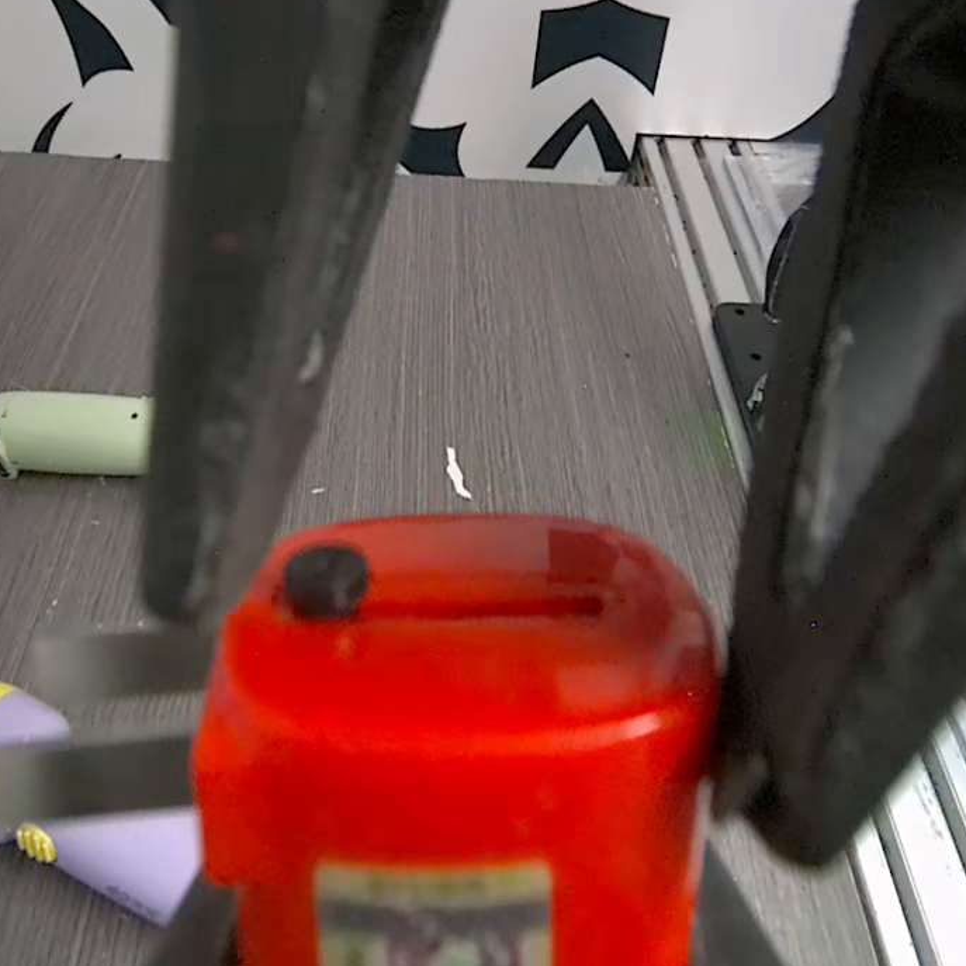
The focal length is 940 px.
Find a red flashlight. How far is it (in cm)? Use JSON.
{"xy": [460, 720], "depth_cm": 5.9}
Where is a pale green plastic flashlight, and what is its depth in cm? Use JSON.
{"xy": [75, 433], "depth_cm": 46.4}
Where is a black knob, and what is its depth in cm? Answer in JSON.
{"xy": [328, 574], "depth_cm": 7.4}
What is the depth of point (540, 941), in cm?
6.1
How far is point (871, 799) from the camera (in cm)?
6.0
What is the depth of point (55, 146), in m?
0.786
